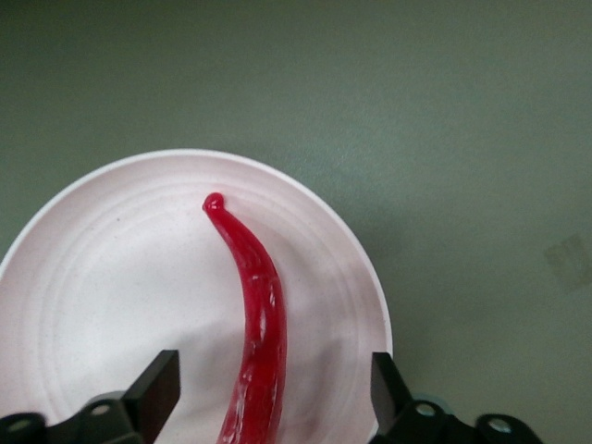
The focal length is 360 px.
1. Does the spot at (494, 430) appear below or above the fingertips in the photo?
below
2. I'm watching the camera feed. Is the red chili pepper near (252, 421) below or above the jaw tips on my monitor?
below
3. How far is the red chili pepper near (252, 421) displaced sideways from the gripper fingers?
1.1 cm to the left
